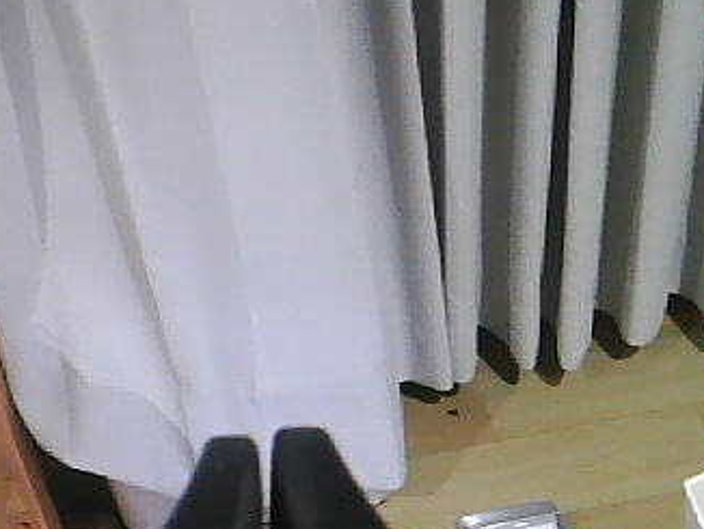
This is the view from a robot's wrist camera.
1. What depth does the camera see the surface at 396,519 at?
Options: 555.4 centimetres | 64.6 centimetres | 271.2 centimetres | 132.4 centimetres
132.4 centimetres
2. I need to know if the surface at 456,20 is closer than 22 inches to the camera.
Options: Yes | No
No
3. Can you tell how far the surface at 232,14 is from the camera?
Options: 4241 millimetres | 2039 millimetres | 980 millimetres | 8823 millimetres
980 millimetres
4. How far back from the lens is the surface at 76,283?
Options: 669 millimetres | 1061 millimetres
1061 millimetres
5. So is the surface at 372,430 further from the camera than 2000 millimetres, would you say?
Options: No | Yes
No
